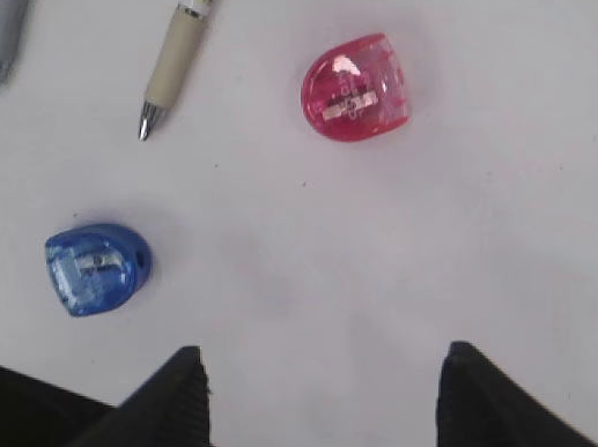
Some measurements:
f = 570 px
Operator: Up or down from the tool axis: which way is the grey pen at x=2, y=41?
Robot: up
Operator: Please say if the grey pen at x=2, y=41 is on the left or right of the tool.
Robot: left
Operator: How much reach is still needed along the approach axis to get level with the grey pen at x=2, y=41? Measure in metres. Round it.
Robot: 0.15 m
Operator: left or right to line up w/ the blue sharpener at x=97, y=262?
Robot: left
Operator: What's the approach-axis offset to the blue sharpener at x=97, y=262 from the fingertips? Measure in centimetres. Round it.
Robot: 12 cm
